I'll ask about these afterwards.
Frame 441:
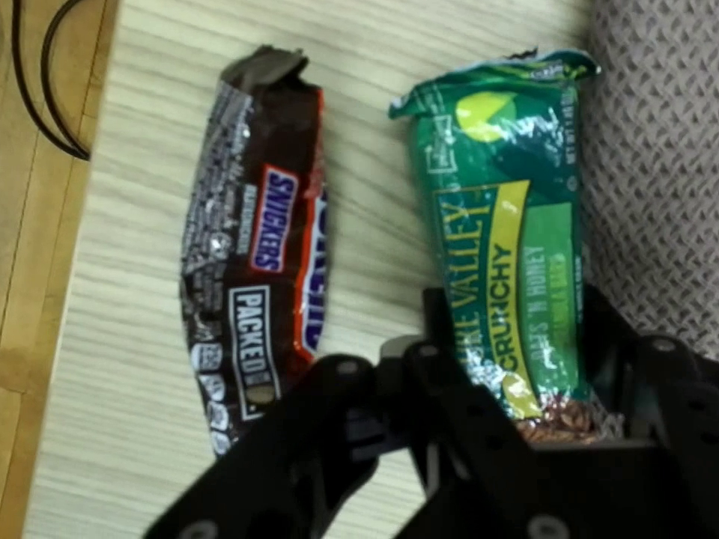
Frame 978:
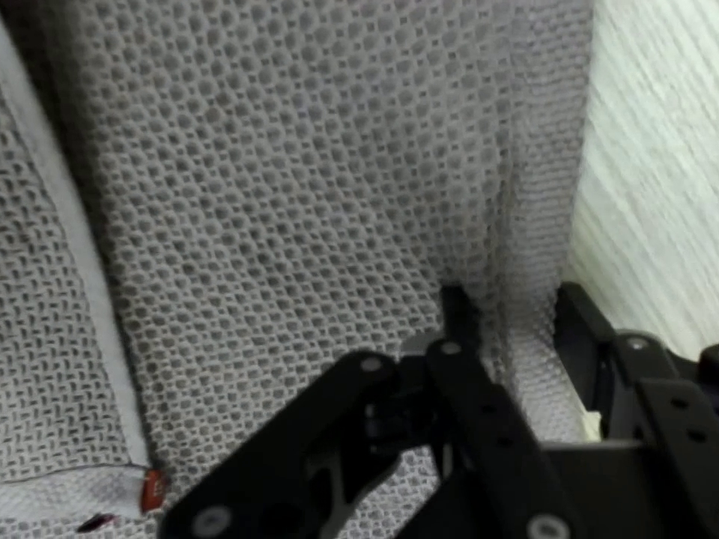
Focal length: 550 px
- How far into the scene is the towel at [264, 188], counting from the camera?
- From the look of it, the towel at [264, 188] is 16.3 cm from the camera.
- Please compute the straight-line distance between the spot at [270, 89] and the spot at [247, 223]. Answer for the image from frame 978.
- Going straight from the spot at [270, 89] to the spot at [247, 223] covers 4.0 cm.
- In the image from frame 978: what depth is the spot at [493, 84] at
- The range from the camera to the spot at [493, 84] is 14.3 cm.
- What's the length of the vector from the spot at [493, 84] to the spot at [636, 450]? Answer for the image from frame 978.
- The segment joining the spot at [493, 84] and the spot at [636, 450] has a length of 9.8 cm.
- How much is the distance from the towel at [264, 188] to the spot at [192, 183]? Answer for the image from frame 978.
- distance from the towel at [264, 188] to the spot at [192, 183] is roughly 2.1 cm
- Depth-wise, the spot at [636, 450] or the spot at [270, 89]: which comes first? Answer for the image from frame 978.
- The spot at [636, 450] and the spot at [270, 89] differ in depth, and the closer of them is the spot at [636, 450].
